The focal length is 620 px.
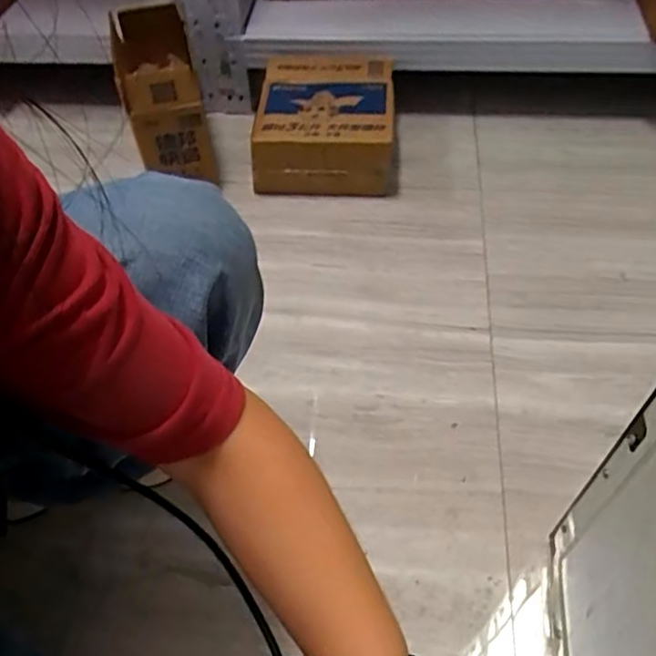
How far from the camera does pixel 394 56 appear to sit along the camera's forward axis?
99.9 cm

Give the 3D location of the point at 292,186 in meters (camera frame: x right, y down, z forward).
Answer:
(-0.054, -0.214, 0.943)

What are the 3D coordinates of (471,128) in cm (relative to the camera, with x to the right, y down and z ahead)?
(23.5, -32.6, 102.2)

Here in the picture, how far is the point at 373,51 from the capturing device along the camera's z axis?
100.1cm

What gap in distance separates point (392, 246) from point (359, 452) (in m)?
0.33

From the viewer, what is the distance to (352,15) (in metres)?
1.03

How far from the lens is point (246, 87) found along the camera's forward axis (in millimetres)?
1051

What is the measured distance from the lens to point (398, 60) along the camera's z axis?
3.282 feet

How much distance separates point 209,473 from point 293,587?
72mm

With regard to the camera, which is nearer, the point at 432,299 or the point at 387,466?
the point at 387,466

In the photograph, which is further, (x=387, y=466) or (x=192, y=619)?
(x=387, y=466)

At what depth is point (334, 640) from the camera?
306 millimetres

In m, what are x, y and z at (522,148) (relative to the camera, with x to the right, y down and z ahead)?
(0.313, -0.288, 1.004)

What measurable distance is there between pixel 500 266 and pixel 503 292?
0.161 ft

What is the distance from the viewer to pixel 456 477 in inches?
25.83

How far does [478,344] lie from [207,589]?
412mm

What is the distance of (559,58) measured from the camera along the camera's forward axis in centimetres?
94.3

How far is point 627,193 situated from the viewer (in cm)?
89.6

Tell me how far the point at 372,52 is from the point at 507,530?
756 millimetres

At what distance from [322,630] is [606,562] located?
0.869ft

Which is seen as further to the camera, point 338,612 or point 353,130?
point 353,130

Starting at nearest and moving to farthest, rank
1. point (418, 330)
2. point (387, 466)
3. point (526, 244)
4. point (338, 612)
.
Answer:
point (338, 612), point (387, 466), point (418, 330), point (526, 244)

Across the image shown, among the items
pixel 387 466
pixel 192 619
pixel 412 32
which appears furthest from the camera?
pixel 412 32
